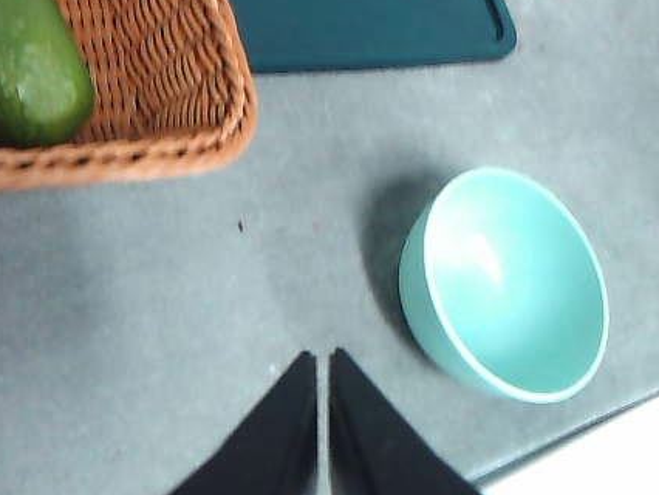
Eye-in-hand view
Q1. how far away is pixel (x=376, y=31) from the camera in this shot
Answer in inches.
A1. 17.3

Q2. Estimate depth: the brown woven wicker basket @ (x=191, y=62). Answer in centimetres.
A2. 31.5

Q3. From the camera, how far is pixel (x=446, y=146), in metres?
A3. 0.442

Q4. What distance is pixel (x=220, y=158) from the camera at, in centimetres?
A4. 28.6

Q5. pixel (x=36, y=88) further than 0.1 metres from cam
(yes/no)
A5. yes

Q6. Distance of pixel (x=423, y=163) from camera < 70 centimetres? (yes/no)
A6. yes

